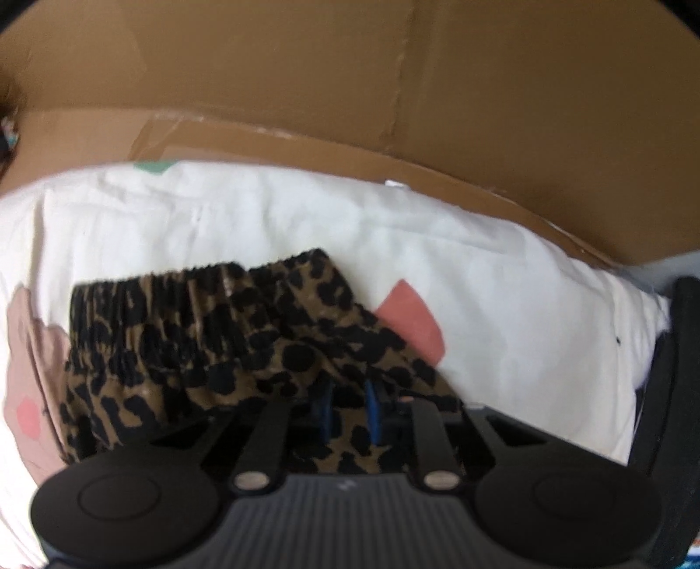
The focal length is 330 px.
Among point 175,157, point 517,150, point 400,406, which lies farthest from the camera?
point 175,157

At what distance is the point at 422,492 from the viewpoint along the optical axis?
55 mm

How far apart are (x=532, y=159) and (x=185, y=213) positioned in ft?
0.714

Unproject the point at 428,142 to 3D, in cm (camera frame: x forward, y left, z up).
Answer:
(19.9, -5.5, 11.0)

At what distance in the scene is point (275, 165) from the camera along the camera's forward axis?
21.2cm

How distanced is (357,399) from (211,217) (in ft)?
0.452

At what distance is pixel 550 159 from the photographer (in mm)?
149

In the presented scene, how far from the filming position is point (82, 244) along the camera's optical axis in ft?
0.573

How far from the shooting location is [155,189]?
184 mm

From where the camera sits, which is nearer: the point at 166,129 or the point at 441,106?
the point at 441,106

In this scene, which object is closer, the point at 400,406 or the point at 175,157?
the point at 400,406

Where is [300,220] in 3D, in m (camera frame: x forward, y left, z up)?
(0.189, 0.029, 0.049)

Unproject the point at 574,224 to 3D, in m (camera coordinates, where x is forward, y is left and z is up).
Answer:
(0.183, -0.160, 0.055)

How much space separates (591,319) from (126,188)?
0.349 meters

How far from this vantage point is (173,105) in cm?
22.0

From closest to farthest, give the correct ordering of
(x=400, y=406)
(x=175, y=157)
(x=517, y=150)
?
(x=400, y=406), (x=517, y=150), (x=175, y=157)

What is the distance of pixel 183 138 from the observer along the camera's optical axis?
215 millimetres

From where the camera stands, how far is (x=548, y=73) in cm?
10.1

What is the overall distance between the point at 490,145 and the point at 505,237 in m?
0.060

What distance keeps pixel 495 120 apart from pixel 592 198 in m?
0.079

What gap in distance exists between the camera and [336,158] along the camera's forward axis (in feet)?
0.702

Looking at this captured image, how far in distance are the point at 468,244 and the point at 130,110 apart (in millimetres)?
325
